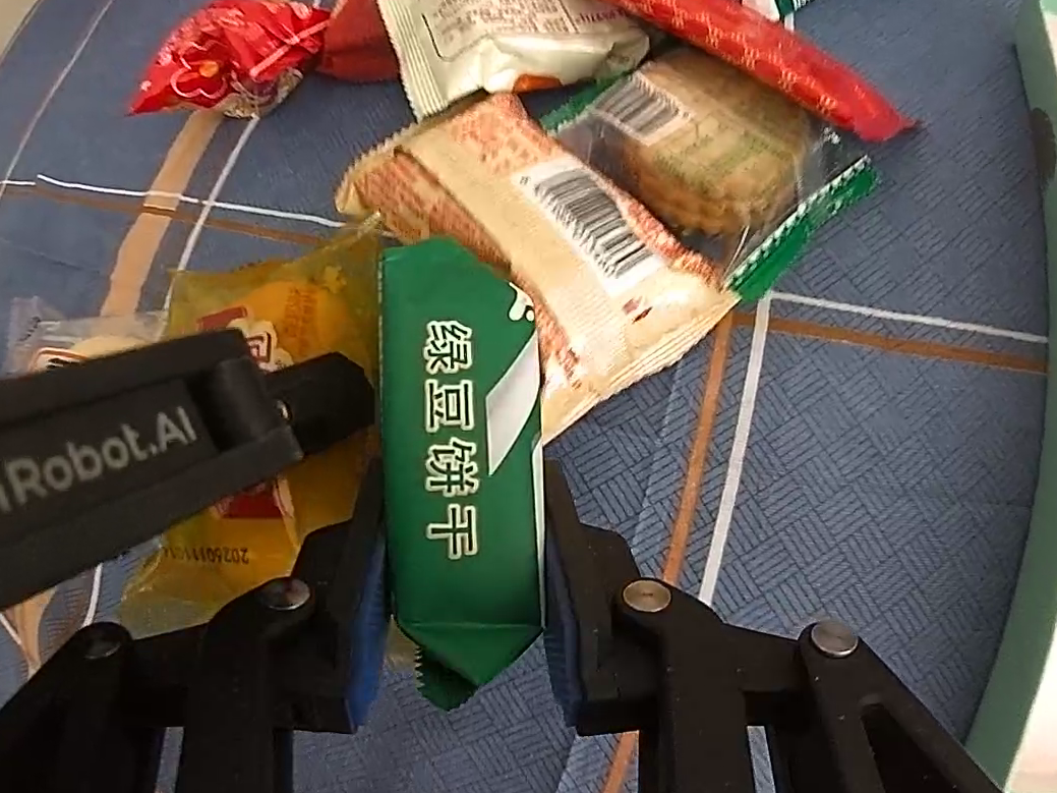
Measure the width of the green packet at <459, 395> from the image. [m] 0.025 m.
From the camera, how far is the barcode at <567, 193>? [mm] 147 mm.
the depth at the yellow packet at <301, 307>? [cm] 13.6 cm.
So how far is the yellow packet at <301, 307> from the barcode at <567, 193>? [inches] 2.7 in.
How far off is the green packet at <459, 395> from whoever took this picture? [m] 0.099 m.
